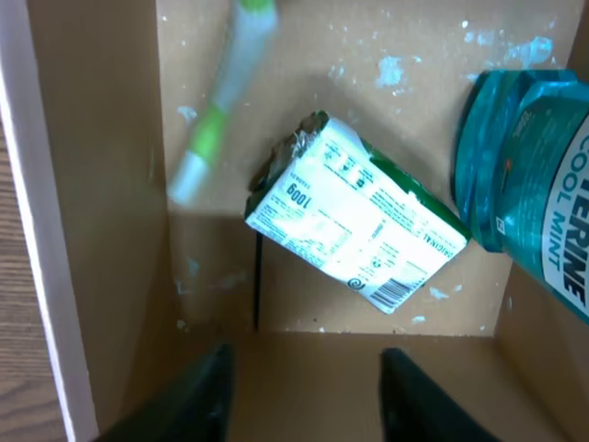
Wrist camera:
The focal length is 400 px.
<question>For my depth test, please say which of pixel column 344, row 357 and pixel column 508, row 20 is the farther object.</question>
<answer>pixel column 344, row 357</answer>
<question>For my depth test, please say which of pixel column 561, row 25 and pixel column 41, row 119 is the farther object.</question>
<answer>pixel column 561, row 25</answer>
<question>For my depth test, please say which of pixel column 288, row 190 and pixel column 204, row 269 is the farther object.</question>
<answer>pixel column 204, row 269</answer>
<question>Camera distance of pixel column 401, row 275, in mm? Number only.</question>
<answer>180</answer>
